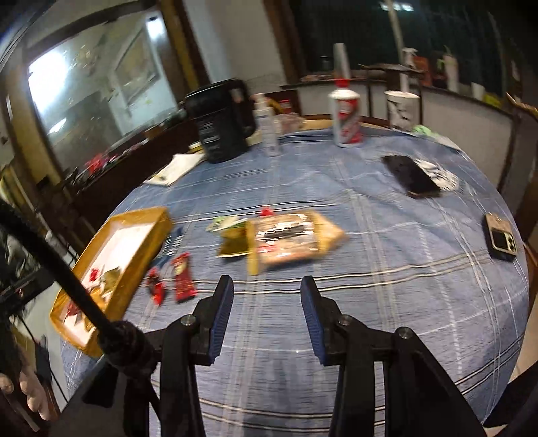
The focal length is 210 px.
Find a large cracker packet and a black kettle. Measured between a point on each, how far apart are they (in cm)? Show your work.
Large cracker packet: pixel (298, 235), depth ~ 25.7 cm
Black kettle: pixel (219, 108), depth ~ 50.0 cm
Offset in the image plane ~ 38.3 cm
Depth offset = 50.0 - 25.7 = 24.3 cm
Straight-line distance = sqrt(offset in the image plane**2 + depth offset**2) = sqrt(38.3**2 + 24.3**2) = 45.4 cm
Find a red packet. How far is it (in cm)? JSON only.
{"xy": [184, 284], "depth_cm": 26.4}
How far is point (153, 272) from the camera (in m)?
0.28
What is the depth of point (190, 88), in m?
1.42
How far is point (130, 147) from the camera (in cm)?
130.8
